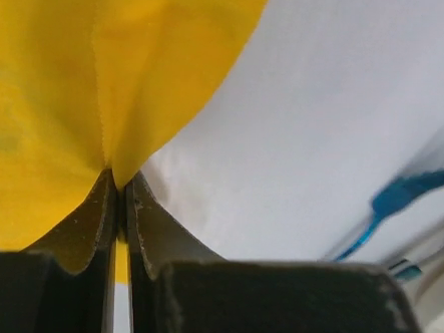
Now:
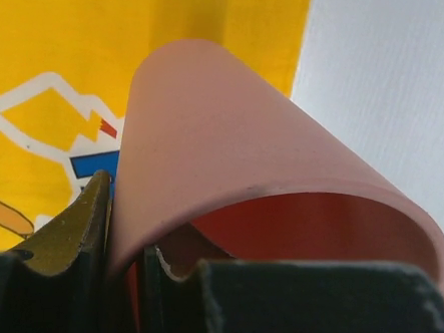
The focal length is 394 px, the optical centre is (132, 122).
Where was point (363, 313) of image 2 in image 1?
on the gripper
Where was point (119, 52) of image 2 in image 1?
out of view
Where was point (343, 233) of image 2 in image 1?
out of view
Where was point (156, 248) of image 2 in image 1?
on the gripper
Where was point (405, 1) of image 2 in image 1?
out of view
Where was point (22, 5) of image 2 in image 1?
out of view
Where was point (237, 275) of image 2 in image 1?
on the gripper
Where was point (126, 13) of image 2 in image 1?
out of view
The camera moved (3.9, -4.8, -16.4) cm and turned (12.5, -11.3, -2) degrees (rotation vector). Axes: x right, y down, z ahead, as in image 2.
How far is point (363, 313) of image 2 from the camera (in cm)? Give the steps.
Same point in image 1: it moves with the camera, so can't triangulate
Estimated depth ≈ 3.1 cm
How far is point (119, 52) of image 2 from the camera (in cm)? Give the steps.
Same point in image 1: out of view, so can't triangulate
Estimated depth ≈ 24.2 cm
